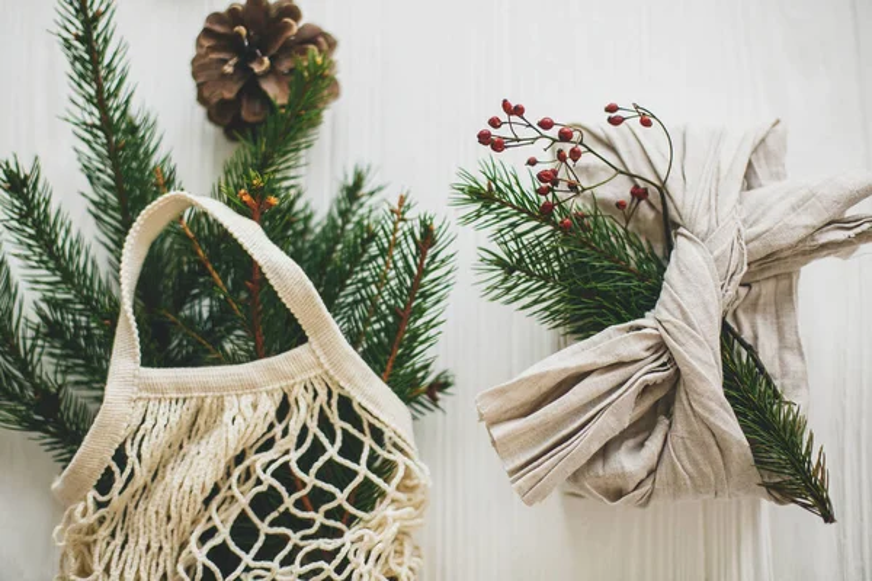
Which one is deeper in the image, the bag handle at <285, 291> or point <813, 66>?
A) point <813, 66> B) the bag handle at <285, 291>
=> A
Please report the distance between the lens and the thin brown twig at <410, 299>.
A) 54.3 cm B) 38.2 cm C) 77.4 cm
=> A
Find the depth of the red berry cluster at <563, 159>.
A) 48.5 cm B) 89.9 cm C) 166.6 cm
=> A
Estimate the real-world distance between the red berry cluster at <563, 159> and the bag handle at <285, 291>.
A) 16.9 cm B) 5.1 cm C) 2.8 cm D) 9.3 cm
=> A
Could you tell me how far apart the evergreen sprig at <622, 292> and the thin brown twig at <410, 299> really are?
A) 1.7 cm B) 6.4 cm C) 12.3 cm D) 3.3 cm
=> C
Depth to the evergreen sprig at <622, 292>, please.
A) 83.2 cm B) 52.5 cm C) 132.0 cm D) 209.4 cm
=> B
